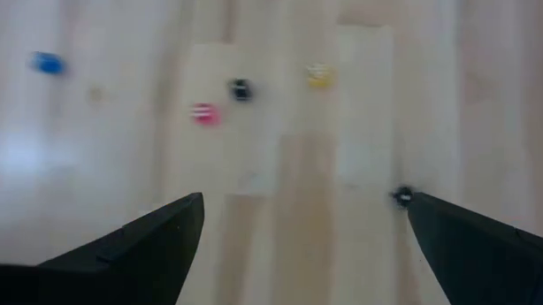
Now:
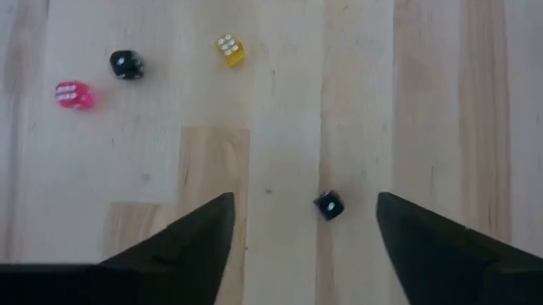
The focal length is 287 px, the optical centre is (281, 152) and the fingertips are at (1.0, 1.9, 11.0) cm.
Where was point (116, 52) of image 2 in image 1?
[232, 81]
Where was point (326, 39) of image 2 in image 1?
[395, 62]
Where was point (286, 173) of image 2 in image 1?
[364, 171]
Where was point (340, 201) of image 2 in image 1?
[412, 193]
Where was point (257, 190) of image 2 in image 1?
[342, 185]
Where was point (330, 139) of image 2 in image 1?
[401, 142]
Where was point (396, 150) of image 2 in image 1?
[461, 151]
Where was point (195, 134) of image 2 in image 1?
[291, 141]
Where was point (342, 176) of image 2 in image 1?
[413, 173]
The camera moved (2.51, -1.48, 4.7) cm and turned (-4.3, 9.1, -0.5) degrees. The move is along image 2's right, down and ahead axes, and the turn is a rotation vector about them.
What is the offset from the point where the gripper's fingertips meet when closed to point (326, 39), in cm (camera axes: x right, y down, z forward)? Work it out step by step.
Match in image 1: (395, 62)
Lens distortion: small
Without the rotation = (395, 62) rotated by (4.3, -9.1, 0.5) degrees = (348, 44)
Shift in x = 348 - 326 = 22 px
Pixels from centre = 348 - 281 = 67 px
Depth = (focal length · move right - pixels from centre · move ahead) / shift = (287 · 2.51 - 67 · 4.7) / 22 = (720.37 - 314.9) / 22 = 405.47 / 22 = 18.4 cm
Right of the camera = (x - centre x) · depth / focal length = (326 - 281) · 18.4 / 287 = 2.9 cm
Down from the camera = (y - centre y) · depth / focal length = (39 - 152) · 18.4 / 287 = -7.2 cm
Offset = (right, down, depth) - fingertips = (2.9, -7.2, 18.4) - (1.0, 1.9, 11.0) = (1.9, -9.1, 7.4) cm
Between the fingers? no
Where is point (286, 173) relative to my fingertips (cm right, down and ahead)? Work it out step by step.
Match in image 1: (364, 171)
Lens distortion: small
Without the rotation = (364, 171) rotated by (4.3, -9.1, 0.5) degrees = (316, 150)
Shift in x = 316 - 286 = 30 px
Pixels from centre = 316 - 281 = 35 px
Depth = (focal length · move right - pixels from centre · move ahead) / shift = (287 · 2.51 - 35 · 4.7) / 30 = (720.37 - 164.5) / 30 = 555.87 / 30 = 18.5 cm
Right of the camera = (x - centre x) · depth / focal length = (286 - 281) · 18.5 / 287 = 0.3 cm
Down from the camera = (y - centre y) · depth / focal length = (173 - 152) · 18.5 / 287 = 1.4 cm
Offset = (right, down, depth) - fingertips = (0.3, 1.4, 18.5) - (1.0, 1.9, 11.0) = (-0.7, -0.5, 7.5) cm
Between the fingers? no
